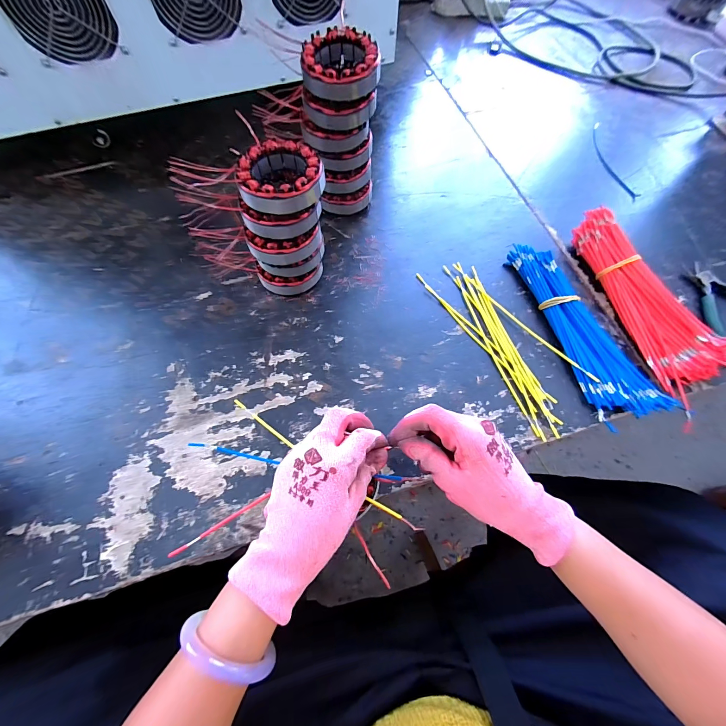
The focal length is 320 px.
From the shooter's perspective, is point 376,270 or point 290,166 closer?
point 290,166

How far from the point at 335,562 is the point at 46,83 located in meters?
1.01

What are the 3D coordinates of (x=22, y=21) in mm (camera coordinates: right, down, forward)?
(-427, -428, 399)

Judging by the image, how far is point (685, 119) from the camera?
62.4cm

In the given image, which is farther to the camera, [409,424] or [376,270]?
[376,270]

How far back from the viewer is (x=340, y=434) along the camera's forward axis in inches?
10.53

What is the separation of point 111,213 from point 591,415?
0.74 m

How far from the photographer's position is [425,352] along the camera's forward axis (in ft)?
1.32

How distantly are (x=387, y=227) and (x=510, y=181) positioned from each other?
0.23 m

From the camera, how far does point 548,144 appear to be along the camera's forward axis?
559mm

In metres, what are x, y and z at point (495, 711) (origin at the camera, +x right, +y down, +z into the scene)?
(0.120, 0.315, 0.288)

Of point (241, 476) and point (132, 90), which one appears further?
point (132, 90)

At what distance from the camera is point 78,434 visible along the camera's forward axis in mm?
355

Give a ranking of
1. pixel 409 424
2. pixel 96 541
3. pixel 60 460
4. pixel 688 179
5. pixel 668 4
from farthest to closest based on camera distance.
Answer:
1. pixel 668 4
2. pixel 688 179
3. pixel 60 460
4. pixel 96 541
5. pixel 409 424

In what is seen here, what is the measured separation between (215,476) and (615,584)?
36.0 centimetres

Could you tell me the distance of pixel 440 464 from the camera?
0.27m

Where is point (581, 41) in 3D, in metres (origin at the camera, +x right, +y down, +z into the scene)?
(0.489, -0.718, 0.712)

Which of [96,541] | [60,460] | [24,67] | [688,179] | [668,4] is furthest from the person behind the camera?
[668,4]

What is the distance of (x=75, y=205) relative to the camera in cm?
50.8

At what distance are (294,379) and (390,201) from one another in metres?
0.33

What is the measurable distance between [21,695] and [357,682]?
29.3 cm

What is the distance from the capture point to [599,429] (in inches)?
35.01

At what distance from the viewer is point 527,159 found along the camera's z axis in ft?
1.80
